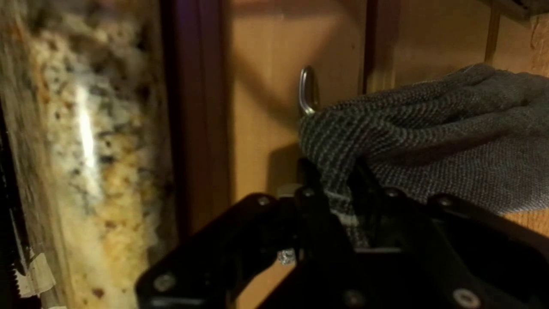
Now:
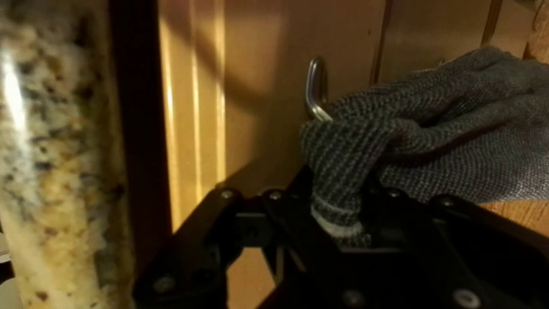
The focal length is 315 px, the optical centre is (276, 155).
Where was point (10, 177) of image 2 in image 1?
[76, 172]
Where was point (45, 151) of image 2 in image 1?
[109, 145]
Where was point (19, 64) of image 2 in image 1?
[92, 64]
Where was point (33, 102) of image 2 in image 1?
[102, 99]
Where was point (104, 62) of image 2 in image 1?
[158, 66]
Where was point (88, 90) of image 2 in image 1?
[146, 89]
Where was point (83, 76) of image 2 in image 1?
[143, 77]
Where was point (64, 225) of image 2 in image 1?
[123, 219]
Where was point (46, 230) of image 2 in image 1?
[106, 223]
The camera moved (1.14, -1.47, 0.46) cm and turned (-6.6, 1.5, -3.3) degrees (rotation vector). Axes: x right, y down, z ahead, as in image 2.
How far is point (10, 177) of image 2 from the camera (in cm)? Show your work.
Match in image 1: (76, 172)
Lens distortion: small
With the camera's turn undone = (76, 172) rotated by (6.6, -1.5, 3.3) degrees = (64, 124)
Shift in x = 64 − 10 = 54 px
Pixels from centre = 64 − 276 = -212 px
Depth = (focal length × move right − pixels from centre × move ahead) / shift = (315 × 1.14 − (-212) × 0.46) / 54 = (359.1 − (-97.52)) / 54 = 456.62 / 54 = 8.5 cm
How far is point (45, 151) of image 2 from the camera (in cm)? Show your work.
Match in image 1: (109, 145)
Lens distortion: small
With the camera's turn undone = (109, 145) rotated by (6.6, -1.5, 3.3) degrees = (98, 98)
Shift in x = 98 − 45 = 53 px
Pixels from centre = 98 − 276 = -178 px
Depth = (focal length × move right − pixels from centre × move ahead) / shift = (315 × 1.14 − (-178) × 0.46) / 53 = (359.1 − (-81.88)) / 53 = 440.98 / 53 = 8.3 cm
